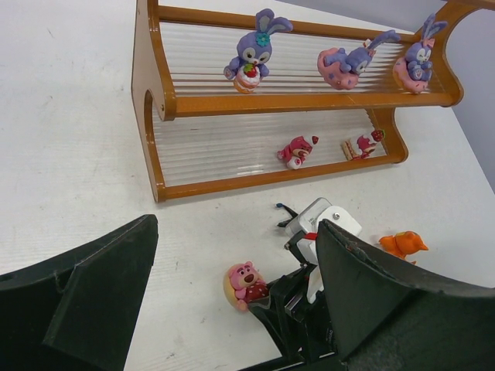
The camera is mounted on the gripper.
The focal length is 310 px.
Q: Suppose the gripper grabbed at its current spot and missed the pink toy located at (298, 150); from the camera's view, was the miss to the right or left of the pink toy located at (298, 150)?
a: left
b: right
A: a: left
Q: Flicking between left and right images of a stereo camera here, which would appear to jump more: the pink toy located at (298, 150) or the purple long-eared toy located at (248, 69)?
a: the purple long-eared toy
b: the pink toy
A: a: the purple long-eared toy
